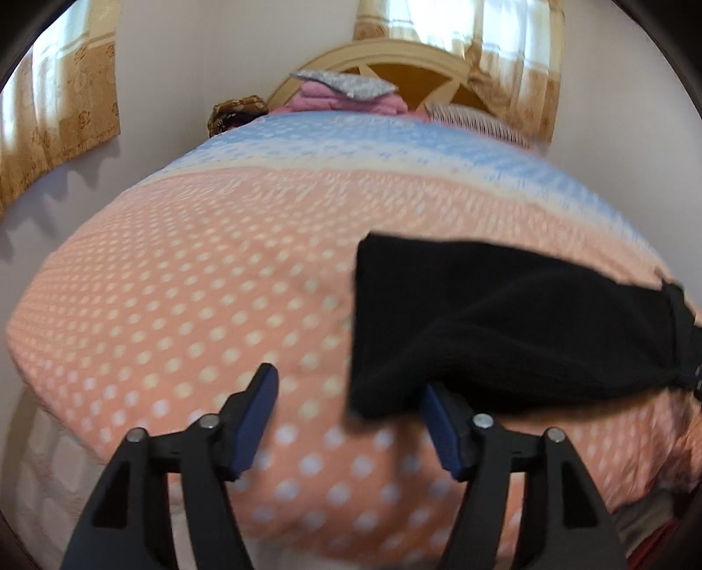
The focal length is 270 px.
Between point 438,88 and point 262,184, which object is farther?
point 438,88

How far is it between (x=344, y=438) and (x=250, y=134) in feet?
2.67

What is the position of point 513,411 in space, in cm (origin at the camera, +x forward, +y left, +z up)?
(11.2, -9.0, -5.8)

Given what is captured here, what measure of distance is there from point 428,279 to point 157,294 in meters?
0.21

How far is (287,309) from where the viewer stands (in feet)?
0.58

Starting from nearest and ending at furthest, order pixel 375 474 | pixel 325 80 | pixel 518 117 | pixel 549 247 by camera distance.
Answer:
pixel 375 474 < pixel 549 247 < pixel 325 80 < pixel 518 117

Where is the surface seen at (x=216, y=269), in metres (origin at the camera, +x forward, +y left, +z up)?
(0.202, 0.102, 0.026)

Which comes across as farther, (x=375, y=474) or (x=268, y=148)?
(x=268, y=148)

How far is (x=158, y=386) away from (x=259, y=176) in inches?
13.42

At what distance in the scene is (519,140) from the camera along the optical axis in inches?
42.53

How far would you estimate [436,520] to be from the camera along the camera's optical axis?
0.281 ft

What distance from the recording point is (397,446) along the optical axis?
115 millimetres

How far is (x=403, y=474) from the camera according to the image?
0.10 metres

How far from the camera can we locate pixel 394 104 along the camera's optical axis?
106.6 cm

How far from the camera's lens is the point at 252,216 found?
26.8 cm

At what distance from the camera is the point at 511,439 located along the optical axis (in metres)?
0.07

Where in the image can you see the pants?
[505,325]

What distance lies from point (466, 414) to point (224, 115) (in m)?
1.73
